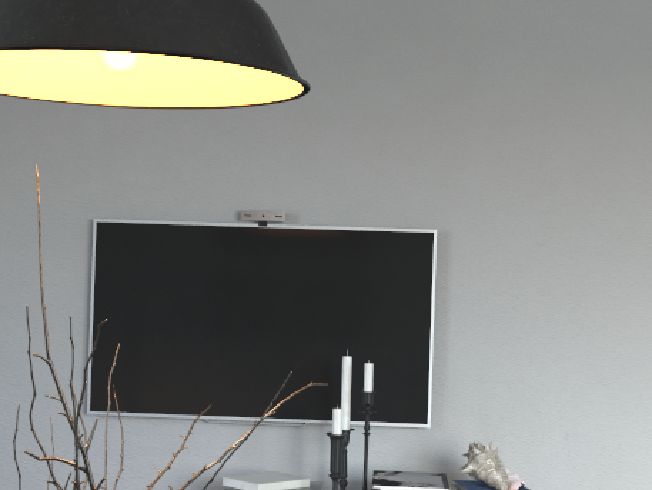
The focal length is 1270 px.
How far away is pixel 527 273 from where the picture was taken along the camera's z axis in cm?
392

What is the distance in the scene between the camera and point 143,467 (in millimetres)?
3937

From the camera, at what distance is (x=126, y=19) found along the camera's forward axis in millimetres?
1439

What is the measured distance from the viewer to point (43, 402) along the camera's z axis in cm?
395

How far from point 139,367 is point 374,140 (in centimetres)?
101

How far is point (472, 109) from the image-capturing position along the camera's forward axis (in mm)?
3934

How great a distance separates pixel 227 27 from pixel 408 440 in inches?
102

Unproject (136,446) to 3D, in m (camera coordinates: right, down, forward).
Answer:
(-0.59, 0.63, 3.94)

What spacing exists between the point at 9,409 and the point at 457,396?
1.40 meters

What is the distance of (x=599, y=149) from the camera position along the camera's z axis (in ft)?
12.9

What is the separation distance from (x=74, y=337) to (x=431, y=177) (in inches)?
48.1

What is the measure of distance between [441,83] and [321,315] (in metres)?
0.81

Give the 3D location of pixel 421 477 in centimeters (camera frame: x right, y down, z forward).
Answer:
(27, 66, 359)

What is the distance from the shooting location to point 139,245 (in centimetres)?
391

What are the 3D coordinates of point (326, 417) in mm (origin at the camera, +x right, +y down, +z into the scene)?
(0, 532, 3884)

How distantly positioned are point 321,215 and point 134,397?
81cm

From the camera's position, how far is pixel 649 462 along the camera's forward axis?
12.8ft

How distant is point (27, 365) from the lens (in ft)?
13.0
